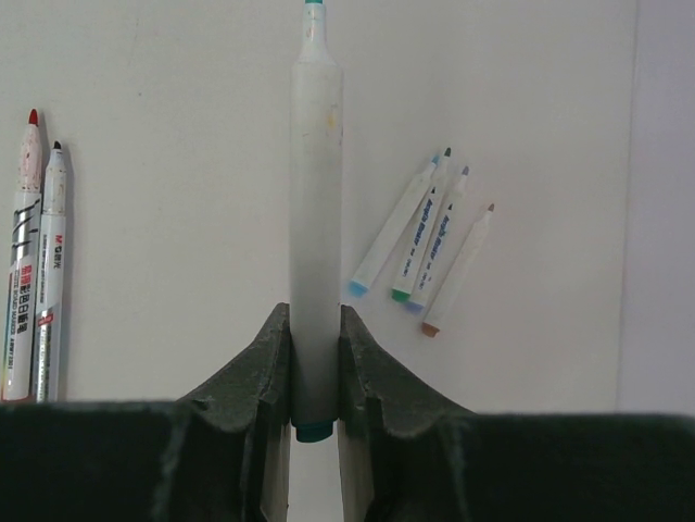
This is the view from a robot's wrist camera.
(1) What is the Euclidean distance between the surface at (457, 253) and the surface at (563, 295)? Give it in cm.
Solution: ~14.7 centimetres
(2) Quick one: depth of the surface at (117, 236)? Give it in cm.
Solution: ~22.3 centimetres
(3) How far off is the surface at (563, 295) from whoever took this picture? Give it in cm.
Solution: ~43.7 centimetres
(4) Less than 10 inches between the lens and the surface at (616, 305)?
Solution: no
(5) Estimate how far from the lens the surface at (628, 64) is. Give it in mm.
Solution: ~449 millimetres
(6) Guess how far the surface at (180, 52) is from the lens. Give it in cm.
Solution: ~22.9 centimetres
